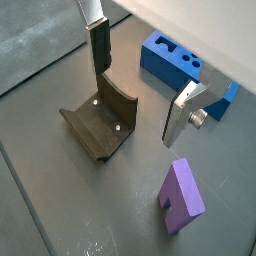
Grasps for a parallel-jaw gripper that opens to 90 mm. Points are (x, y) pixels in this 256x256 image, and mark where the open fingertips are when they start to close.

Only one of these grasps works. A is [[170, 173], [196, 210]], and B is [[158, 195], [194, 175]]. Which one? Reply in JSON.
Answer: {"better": "B", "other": "too_narrow"}

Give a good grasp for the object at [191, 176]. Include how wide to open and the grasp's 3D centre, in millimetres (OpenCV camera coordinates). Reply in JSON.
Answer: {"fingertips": [[160, 218], [197, 172]], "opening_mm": 77, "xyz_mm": [76, 69, 214]}

